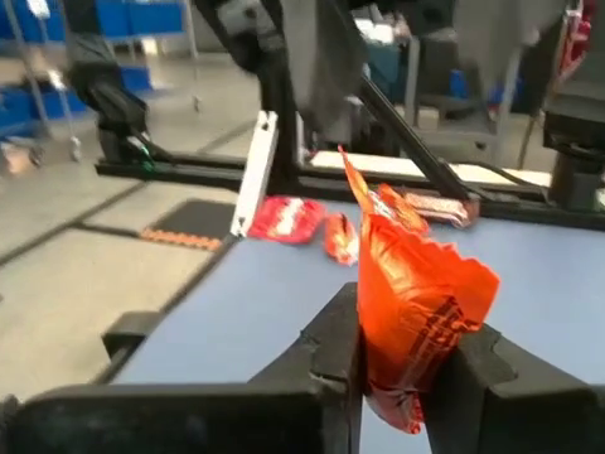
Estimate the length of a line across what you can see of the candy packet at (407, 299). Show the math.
Real size ~ 2.6 cm
Opposite edges: (358, 303), (496, 293)
Size in pixels = sqrt((496 - 358)**2 + (303 - 293)**2) = 138 px
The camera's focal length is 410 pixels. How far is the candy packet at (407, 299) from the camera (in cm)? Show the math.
Distance = focal length * real size / size in pixels = 410 * 2.6 / 138 = 7.7 cm
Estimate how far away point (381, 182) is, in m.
0.535
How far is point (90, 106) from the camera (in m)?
0.524
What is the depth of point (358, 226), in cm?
45.6
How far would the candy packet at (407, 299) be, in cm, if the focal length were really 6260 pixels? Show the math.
Distance = focal length * real size / size in pixels = 6260 * 2.6 / 138 = 117.9 cm
